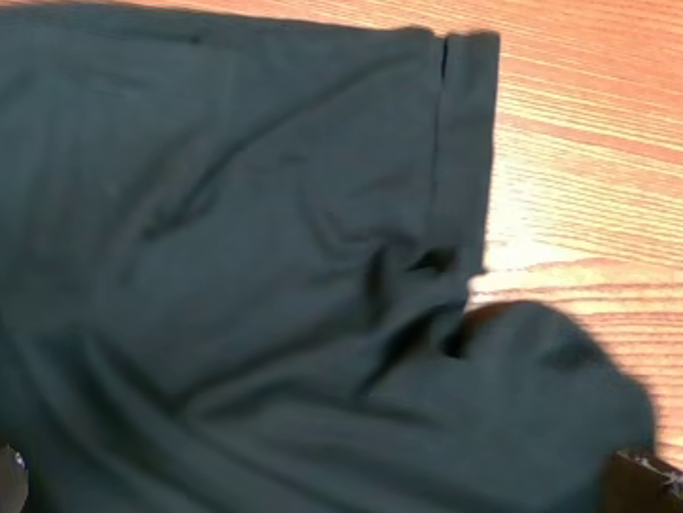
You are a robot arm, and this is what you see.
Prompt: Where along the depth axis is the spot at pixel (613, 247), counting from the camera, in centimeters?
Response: 46.3

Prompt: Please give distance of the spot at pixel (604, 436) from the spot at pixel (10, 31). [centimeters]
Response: 47.8

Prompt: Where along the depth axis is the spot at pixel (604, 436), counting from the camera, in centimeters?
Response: 44.4

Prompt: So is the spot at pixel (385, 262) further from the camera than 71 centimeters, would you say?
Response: Nope

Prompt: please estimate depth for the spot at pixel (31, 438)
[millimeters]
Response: 347

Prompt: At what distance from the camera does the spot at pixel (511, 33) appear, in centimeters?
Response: 45.7

